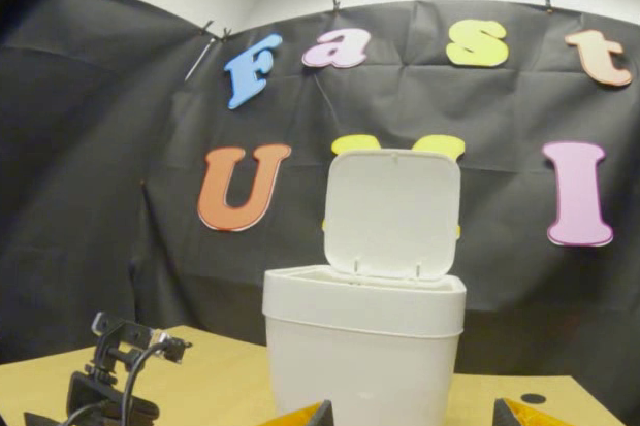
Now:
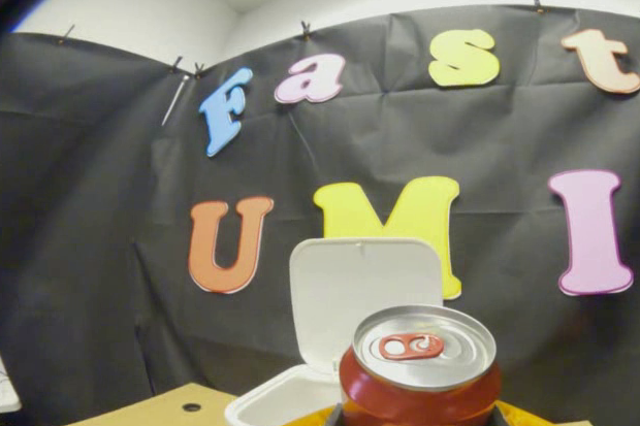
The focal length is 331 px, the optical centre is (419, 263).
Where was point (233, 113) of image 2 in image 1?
[260, 73]
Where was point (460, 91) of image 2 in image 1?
[472, 70]
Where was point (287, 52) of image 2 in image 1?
[315, 24]
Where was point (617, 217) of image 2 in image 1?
[601, 183]
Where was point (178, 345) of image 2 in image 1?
[173, 283]
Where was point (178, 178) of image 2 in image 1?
[196, 127]
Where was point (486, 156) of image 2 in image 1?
[490, 124]
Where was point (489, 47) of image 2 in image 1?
[501, 37]
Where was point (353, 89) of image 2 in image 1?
[376, 59]
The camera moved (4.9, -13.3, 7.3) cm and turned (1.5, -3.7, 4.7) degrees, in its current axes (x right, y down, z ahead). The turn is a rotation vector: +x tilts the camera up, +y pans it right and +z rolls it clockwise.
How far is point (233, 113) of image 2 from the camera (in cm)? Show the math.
Same point in image 1: (260, 73)
Lens distortion: too large to triangulate
Estimated depth ≈ 86.7 cm
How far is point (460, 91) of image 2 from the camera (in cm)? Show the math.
Same point in image 1: (472, 70)
Lens distortion: too large to triangulate
Estimated depth ≈ 73.5 cm
